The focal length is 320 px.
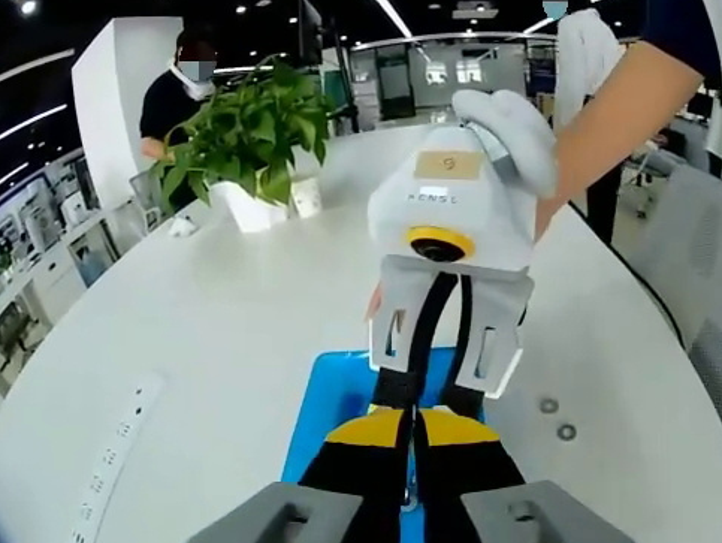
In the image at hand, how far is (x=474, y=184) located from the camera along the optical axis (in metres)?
0.107

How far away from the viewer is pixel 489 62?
4431 mm

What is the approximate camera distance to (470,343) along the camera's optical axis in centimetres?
15.4

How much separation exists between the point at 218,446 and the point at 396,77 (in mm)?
6053

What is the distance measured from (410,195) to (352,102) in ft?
5.875

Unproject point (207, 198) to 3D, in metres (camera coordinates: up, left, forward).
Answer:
(0.144, 0.315, 0.572)

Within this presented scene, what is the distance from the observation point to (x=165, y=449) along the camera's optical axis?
0.232 metres

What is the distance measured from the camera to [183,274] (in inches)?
21.76

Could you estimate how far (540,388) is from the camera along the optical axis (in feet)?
0.717

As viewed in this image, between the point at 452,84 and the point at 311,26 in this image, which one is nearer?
the point at 311,26

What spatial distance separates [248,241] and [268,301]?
0.237 meters

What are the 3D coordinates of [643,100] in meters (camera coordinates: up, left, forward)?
(0.130, -0.204, 0.136)

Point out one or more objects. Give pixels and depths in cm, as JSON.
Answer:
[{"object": "blue container", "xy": [317, 424], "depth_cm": 20.5}, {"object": "potted plant", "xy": [247, 132], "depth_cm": 46.3}]

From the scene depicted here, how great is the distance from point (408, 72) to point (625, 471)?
6.080 m

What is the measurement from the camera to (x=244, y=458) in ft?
0.727

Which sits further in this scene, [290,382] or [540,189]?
[290,382]

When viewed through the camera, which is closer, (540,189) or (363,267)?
(540,189)

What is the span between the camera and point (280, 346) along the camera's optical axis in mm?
336
